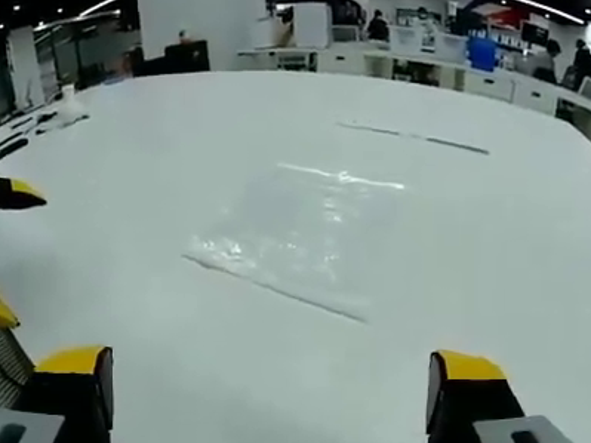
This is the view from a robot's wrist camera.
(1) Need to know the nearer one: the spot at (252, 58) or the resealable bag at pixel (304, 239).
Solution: resealable bag at pixel (304, 239)
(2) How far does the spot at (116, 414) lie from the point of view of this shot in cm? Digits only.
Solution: 14.5
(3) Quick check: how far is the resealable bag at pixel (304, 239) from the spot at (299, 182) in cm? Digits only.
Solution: 11.2
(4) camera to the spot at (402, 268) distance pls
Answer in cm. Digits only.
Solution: 25.9
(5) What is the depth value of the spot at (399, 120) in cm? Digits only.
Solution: 60.8
